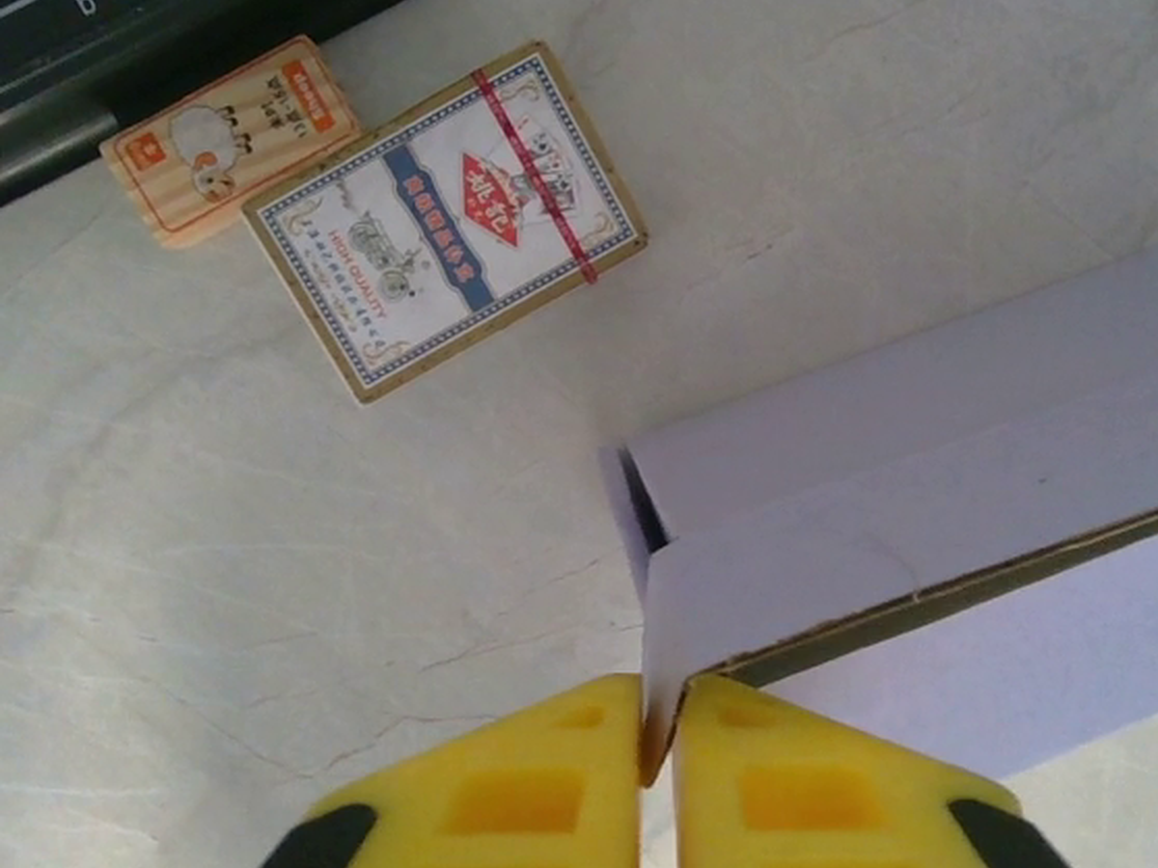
- Any idea how wide the box at column 418, row 241 is, in inches?
= 2.2
- Where along the depth axis is the box at column 418, row 241, counting from the camera, in inches?
= 8.2
- The box at column 418, row 241 — real length, in inches?
= 3.4
